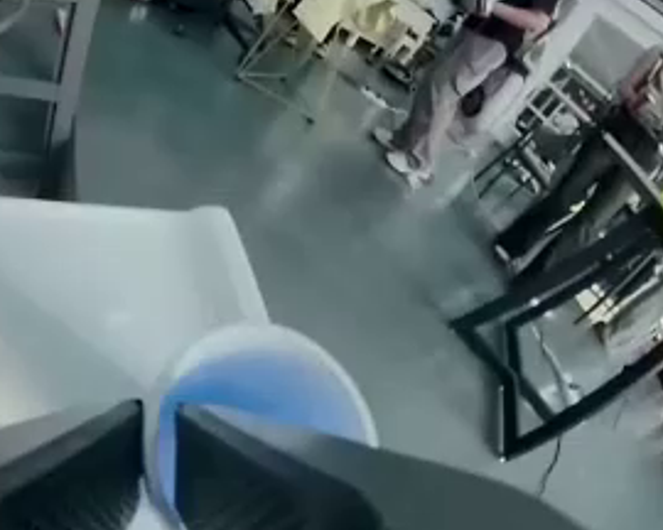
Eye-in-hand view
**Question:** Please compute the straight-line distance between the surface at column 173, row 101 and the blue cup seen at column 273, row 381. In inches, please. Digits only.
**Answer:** 51.0

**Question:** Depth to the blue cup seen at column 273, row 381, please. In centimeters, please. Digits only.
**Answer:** 14.0

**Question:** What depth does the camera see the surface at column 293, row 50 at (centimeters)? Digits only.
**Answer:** 193.3

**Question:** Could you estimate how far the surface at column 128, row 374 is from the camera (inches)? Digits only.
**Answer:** 6.5

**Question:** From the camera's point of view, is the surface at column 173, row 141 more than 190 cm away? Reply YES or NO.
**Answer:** NO

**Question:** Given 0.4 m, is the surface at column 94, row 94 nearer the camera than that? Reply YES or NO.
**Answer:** NO

